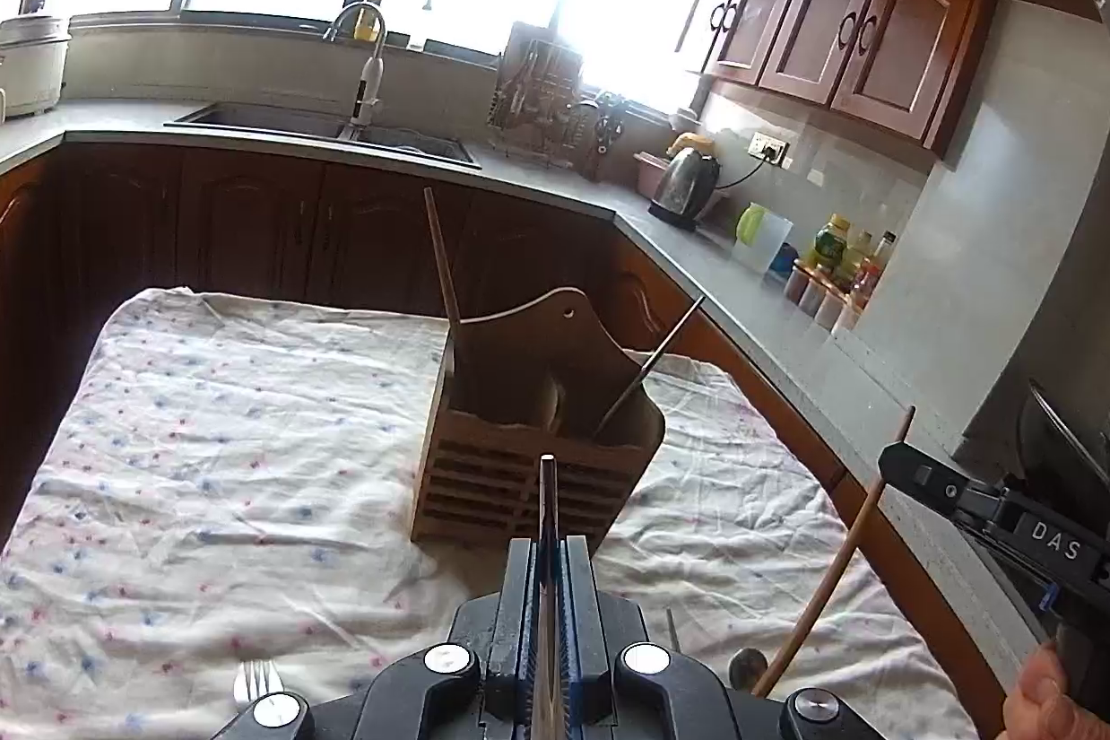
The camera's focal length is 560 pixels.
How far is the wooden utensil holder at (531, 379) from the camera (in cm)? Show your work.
Actual size ~ 15.3 cm
Opposite edges: (430, 411), (663, 423)
Apparent size = sqrt((663 - 430)**2 + (423 - 411)**2) = 233 px
Depth = focal length * actual size / apparent size = 560 * 15.3 / 233 = 36.8 cm
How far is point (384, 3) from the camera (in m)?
1.344
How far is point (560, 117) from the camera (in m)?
1.501
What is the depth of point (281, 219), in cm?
114.5
